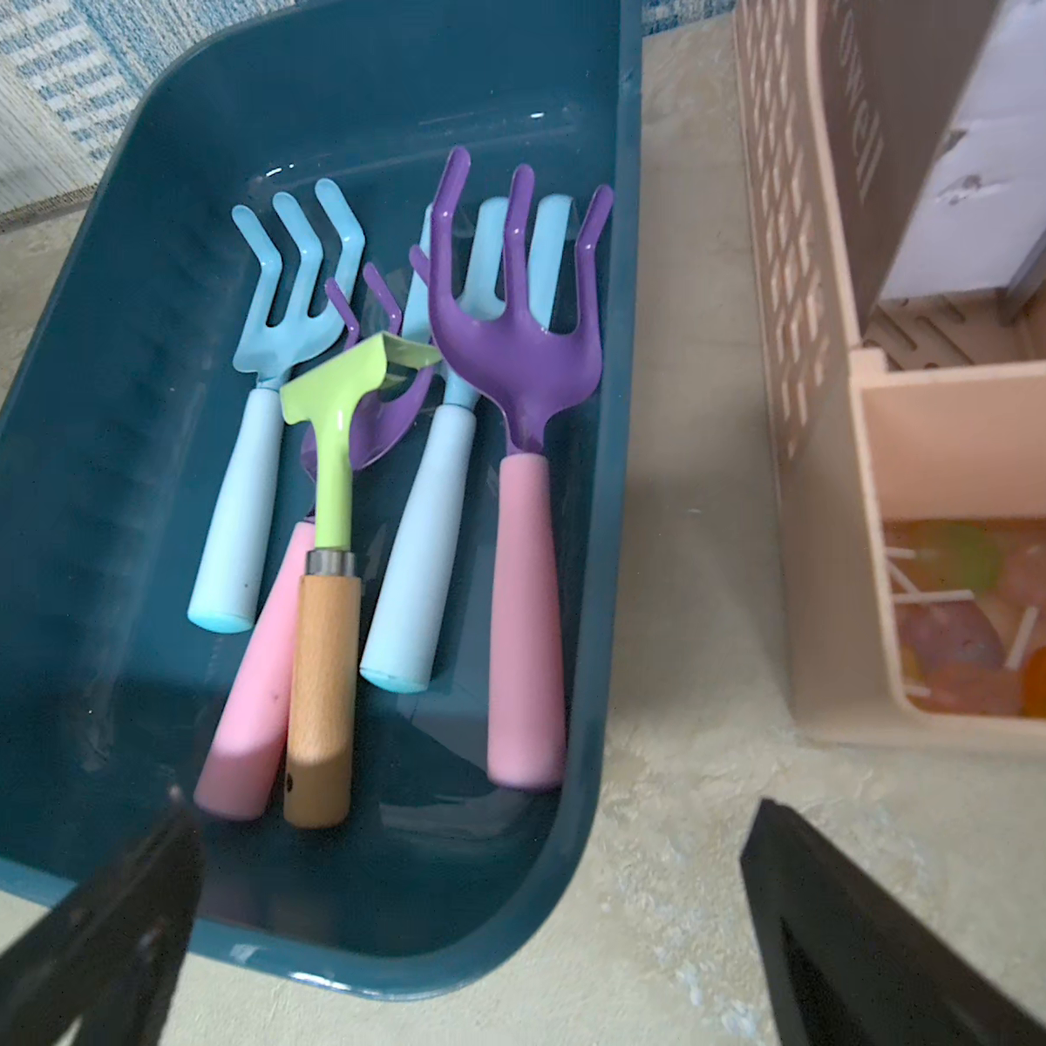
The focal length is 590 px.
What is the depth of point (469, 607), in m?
0.230
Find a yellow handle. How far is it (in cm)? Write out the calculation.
Position in the image: (331, 597)
Edges: (290, 700), (354, 703)
Size in the image = √((354 − 290)² + (703 − 700)²) = 64 px
True size ≈ 2.2 cm
Depth = focal length × true size / size in the image = 590 × 2.2 / 64 = 20.3 cm
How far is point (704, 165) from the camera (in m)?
0.278
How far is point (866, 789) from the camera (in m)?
0.177
